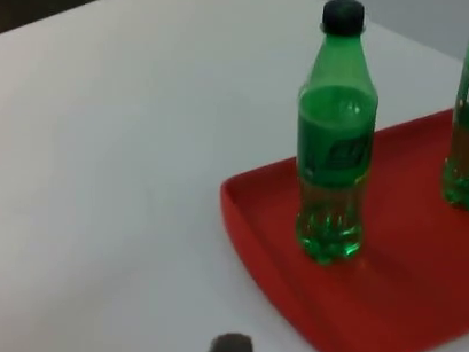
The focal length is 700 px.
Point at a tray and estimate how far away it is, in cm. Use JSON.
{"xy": [437, 272], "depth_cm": 61.7}
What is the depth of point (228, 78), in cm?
88.0
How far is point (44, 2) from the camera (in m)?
1.682
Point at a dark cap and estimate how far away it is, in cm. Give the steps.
Location: (343, 17)
Opposite edges: (322, 17), (364, 17)
Size in pixels = 364 - 322 = 42 px
Real size ≈ 2.9 cm
Depth = focal length × real size / size in pixels = 700 × 2.9 / 42 = 48.3 cm
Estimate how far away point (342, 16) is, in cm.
48.9
